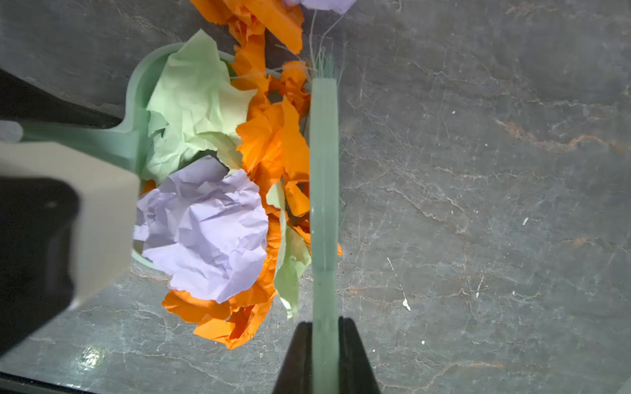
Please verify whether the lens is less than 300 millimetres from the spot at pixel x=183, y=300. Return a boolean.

True

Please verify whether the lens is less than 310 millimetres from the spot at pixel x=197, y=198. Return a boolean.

True

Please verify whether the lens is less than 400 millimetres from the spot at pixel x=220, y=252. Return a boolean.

True

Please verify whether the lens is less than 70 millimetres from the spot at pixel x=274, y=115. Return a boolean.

False

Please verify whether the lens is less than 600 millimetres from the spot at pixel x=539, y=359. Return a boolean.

True

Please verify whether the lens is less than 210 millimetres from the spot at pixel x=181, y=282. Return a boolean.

True

